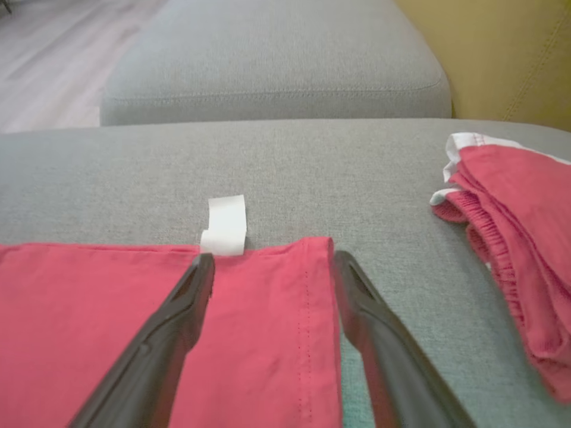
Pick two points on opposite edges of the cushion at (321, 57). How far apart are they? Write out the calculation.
True span ~ 49.8 cm
Edges: (118, 63), (433, 55)
Span in pixels = sqrt((433 - 118)**2 + (63 - 55)**2) = 315 px
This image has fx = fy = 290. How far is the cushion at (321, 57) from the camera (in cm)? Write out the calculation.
Depth = focal length * true span / span in pixels = 290 * 49.8 / 315 = 45.8 cm
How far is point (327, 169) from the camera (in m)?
0.23
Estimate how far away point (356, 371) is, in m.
0.14
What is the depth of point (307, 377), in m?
0.14
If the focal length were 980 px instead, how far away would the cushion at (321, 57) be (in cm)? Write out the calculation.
Depth = focal length * true span / span in pixels = 980 * 49.8 / 315 = 154.9 cm
